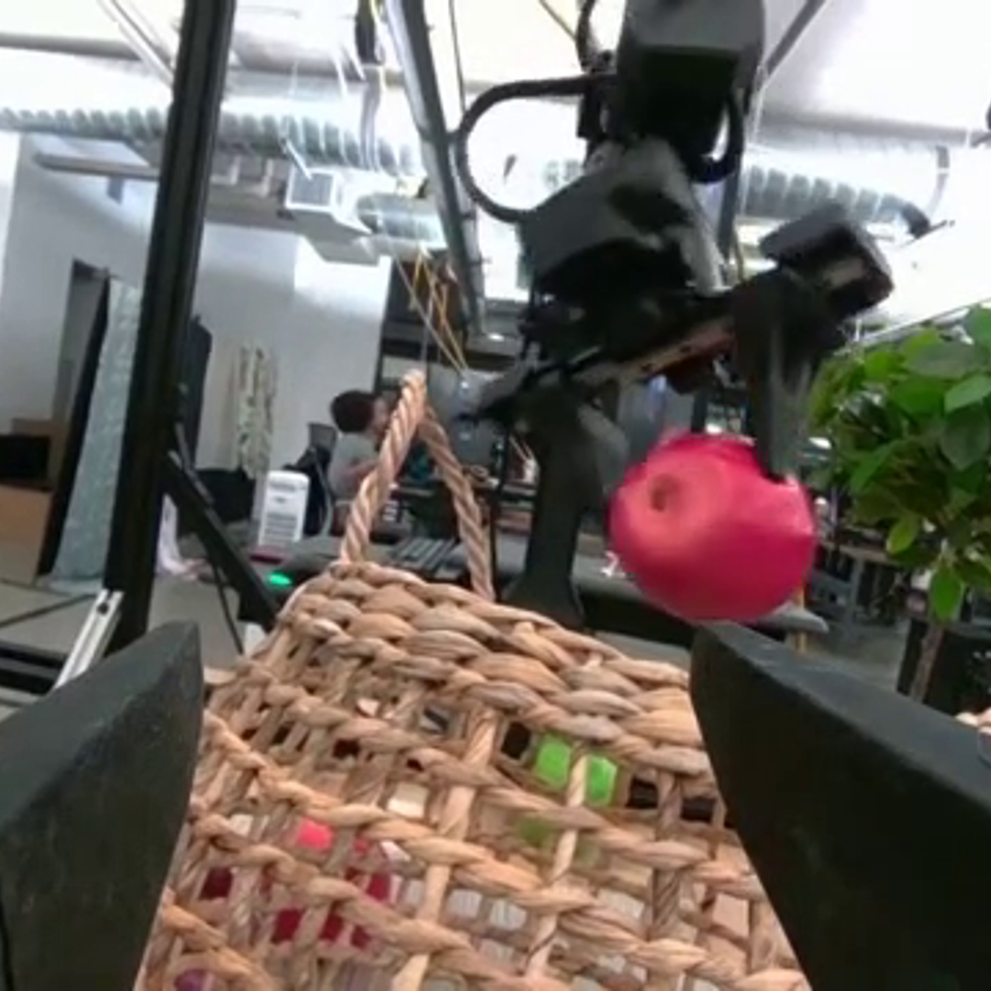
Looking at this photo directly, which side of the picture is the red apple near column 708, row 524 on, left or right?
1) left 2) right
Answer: 2)
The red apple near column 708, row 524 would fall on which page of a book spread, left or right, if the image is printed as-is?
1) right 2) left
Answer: 1)
